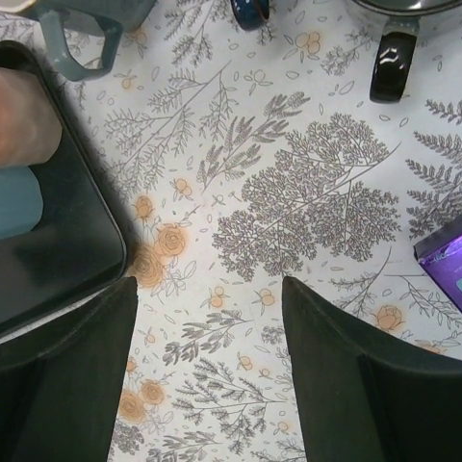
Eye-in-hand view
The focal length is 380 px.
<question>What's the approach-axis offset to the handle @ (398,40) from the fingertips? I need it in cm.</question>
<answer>9.6 centimetres forward.</answer>
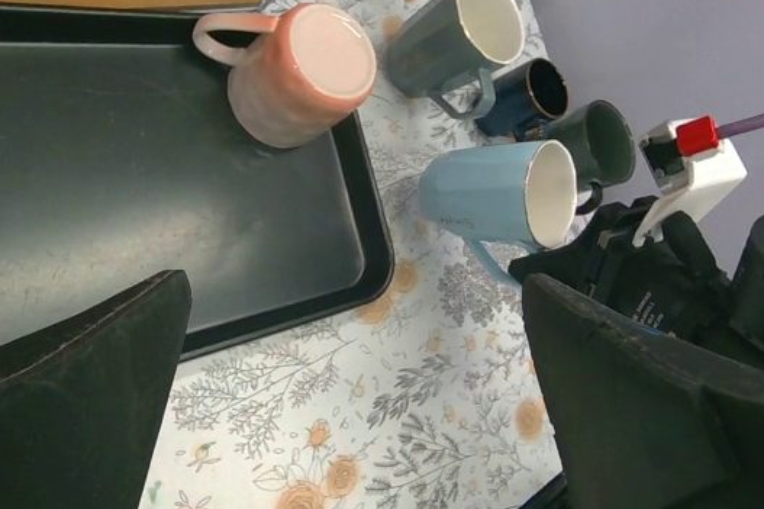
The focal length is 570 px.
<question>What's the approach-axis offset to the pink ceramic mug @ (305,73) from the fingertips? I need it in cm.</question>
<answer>23.5 centimetres forward.</answer>
